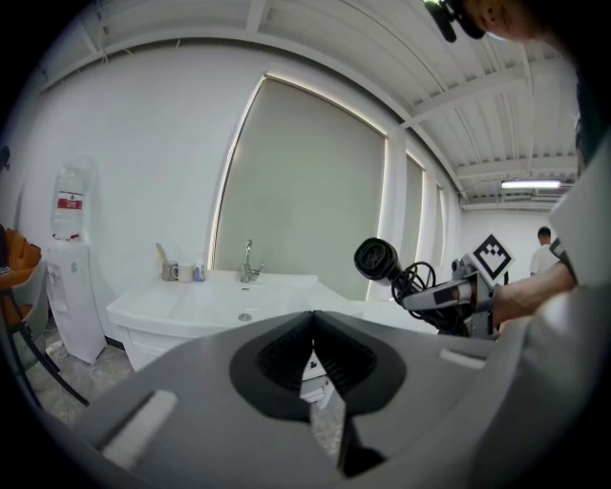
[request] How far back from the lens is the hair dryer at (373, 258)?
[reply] Roughly 0.22 meters.
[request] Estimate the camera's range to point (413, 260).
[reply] Roughly 1.87 meters.
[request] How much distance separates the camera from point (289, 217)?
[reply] Roughly 1.06 meters.
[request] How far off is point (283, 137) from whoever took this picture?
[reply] Roughly 0.98 meters.
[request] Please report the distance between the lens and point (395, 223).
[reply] Roughly 1.36 meters.
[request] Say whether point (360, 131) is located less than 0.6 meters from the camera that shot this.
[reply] No.
